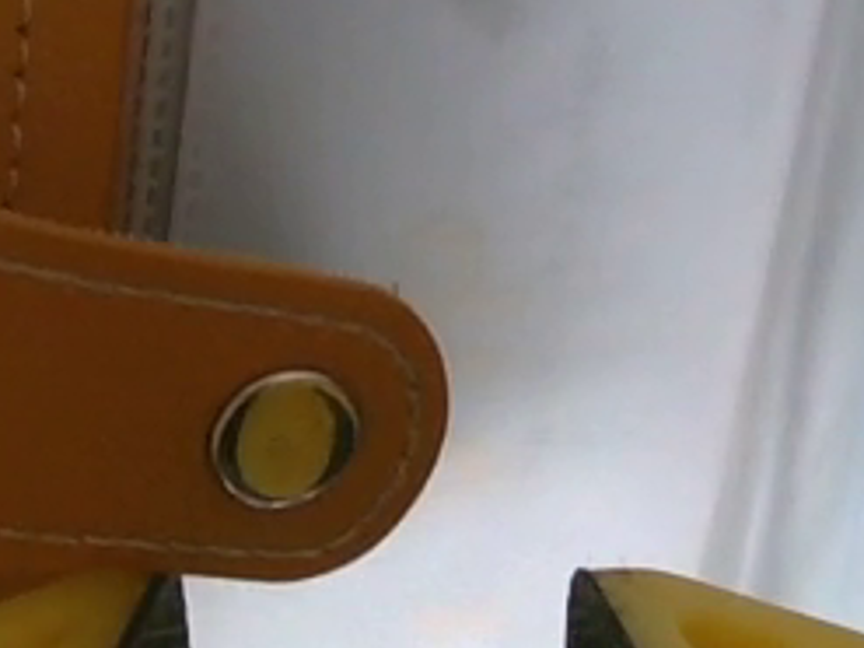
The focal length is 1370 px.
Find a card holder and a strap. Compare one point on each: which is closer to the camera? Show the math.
Card holder: pixel (813, 78), depth ≈ 11.5 cm
Strap: pixel (29, 394), depth ≈ 8.0 cm
Compare the depths: 8.0 < 11.5
Answer: strap
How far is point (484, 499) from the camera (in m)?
0.110
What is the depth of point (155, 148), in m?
0.093
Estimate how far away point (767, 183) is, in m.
0.116
